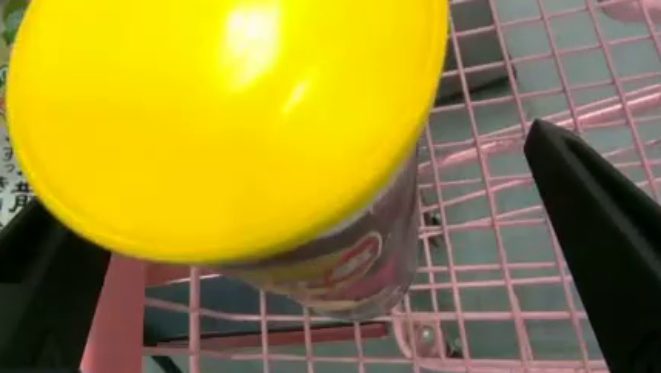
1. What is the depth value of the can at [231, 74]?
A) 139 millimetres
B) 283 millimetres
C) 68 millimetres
C
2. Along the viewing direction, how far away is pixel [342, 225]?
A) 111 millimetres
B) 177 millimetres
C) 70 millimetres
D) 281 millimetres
C
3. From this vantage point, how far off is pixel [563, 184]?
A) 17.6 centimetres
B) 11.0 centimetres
B
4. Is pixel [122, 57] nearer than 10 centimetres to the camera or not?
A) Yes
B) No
A
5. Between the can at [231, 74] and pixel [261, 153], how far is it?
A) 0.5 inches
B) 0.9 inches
A
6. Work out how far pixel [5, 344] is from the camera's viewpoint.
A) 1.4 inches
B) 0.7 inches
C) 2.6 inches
C
